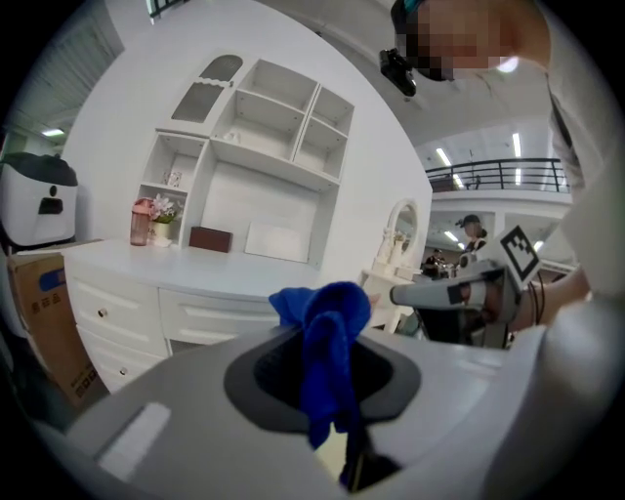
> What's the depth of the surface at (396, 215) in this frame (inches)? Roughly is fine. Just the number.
54
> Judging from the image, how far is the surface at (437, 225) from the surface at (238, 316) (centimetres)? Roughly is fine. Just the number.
635
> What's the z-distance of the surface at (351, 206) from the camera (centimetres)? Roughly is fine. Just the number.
113
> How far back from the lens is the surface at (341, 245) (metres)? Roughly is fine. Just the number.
1.14
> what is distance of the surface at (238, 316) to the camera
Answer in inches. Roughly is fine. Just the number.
13
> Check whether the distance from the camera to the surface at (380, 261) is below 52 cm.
nope
